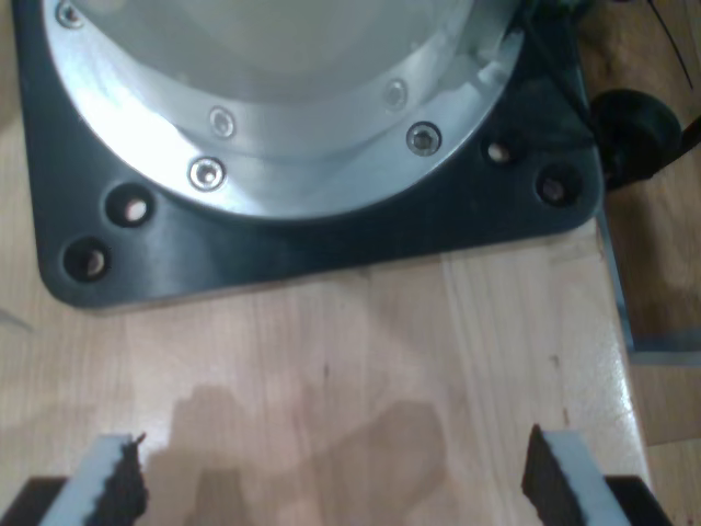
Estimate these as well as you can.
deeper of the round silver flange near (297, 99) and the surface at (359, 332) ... surface at (359, 332)
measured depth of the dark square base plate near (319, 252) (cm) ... 17.3
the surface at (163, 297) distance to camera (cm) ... 17.1
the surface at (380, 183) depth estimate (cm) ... 16.4
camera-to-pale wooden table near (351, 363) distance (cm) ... 17.4
